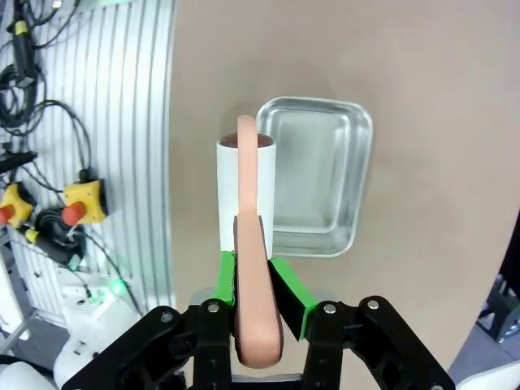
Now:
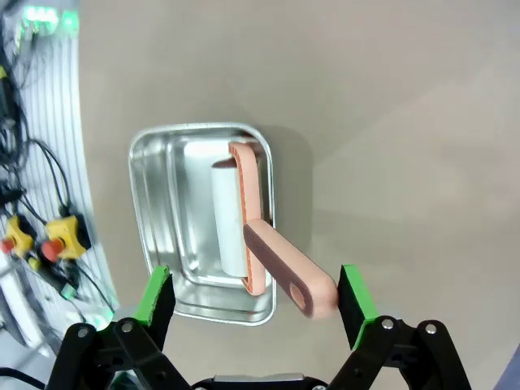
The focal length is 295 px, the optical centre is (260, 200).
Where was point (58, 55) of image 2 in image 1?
[99, 18]
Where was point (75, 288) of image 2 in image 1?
[81, 258]
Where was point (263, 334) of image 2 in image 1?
[313, 276]
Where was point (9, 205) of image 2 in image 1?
[8, 172]
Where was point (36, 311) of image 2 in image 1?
[20, 290]
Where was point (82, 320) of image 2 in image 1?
[87, 294]
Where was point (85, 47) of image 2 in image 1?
[186, 15]
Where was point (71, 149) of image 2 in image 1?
[101, 113]
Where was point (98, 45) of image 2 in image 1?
[202, 16]
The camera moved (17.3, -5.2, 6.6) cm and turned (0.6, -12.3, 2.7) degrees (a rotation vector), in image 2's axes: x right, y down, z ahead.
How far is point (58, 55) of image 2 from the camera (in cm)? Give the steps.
Match in image 1: (99, 18)
Lens distortion: too large to triangulate
Depth ≈ 44.3 cm
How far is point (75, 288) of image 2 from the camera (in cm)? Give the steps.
Match in image 1: (81, 258)
Lens distortion: too large to triangulate
Depth ≈ 58.9 cm
